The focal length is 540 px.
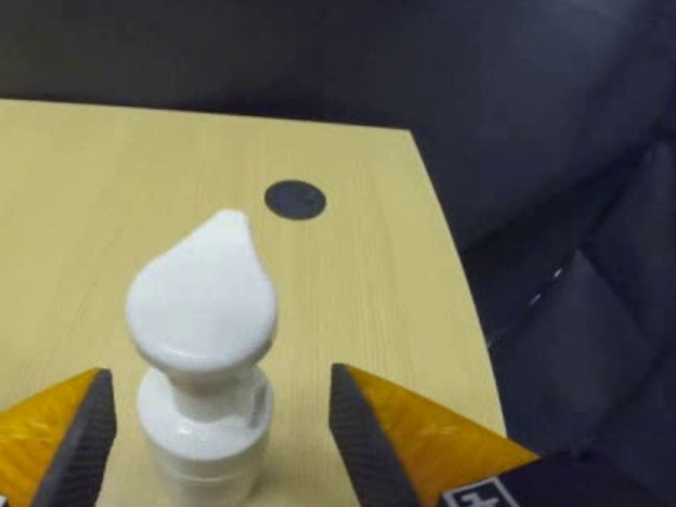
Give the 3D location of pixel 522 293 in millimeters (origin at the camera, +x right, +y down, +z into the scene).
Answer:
(325, 84, 902)

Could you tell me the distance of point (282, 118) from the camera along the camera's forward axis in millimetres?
621

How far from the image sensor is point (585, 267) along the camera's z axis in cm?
81.8

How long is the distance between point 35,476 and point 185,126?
49.4 centimetres

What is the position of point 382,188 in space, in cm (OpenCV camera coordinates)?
(4.1, -6.6, 48.5)

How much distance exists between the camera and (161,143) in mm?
501

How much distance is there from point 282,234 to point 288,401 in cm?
16.1

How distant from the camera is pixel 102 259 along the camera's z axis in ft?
1.230

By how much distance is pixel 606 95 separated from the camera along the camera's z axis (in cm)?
61.4

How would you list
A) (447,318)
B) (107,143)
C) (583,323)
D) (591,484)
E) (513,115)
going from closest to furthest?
1. (591,484)
2. (447,318)
3. (107,143)
4. (513,115)
5. (583,323)

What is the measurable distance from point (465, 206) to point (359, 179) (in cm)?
29.8

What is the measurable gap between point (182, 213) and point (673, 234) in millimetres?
651

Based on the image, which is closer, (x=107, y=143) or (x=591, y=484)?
(x=591, y=484)

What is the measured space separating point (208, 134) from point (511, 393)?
0.804 metres

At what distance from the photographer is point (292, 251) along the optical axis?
41.0 centimetres

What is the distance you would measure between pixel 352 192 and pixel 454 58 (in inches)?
9.60

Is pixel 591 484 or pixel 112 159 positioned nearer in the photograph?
pixel 591 484

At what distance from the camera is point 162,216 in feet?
1.372

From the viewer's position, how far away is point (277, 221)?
1.423ft

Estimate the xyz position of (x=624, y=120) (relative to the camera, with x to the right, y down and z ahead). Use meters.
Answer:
(0.401, -0.184, 0.642)

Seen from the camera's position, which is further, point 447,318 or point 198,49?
point 198,49

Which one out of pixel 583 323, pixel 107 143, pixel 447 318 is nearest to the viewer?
pixel 447 318

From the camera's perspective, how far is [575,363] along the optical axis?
0.831 m
